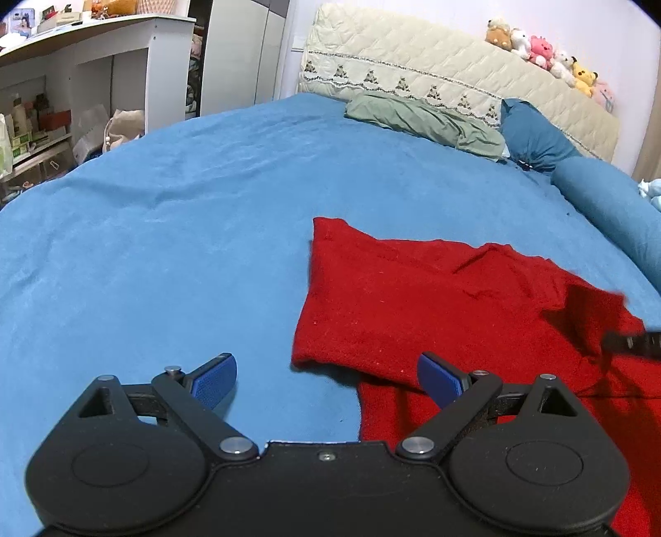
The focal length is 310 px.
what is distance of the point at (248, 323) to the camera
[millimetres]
188

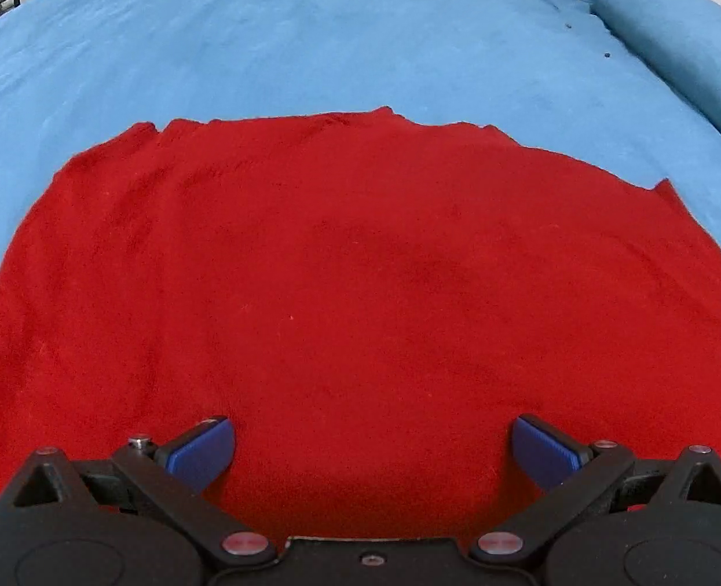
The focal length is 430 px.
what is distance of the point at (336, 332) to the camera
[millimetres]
155

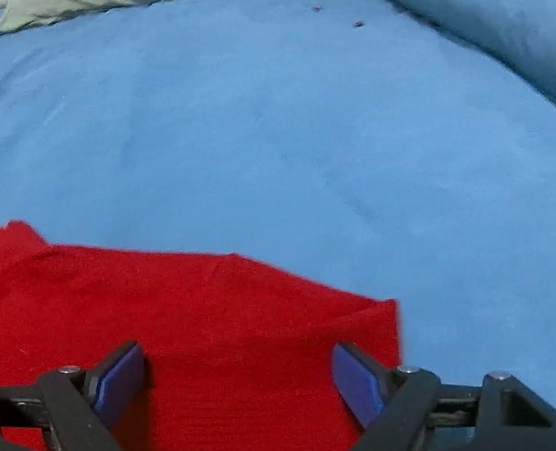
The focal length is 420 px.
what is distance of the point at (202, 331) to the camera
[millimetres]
145

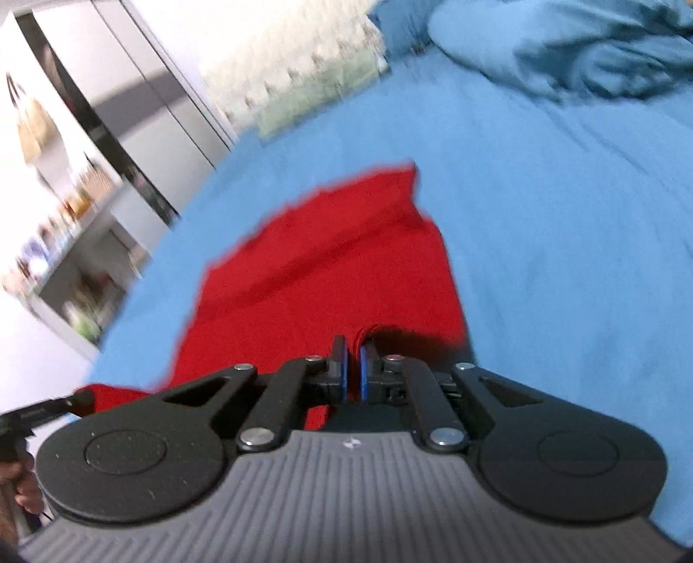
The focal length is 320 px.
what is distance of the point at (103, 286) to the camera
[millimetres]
1264

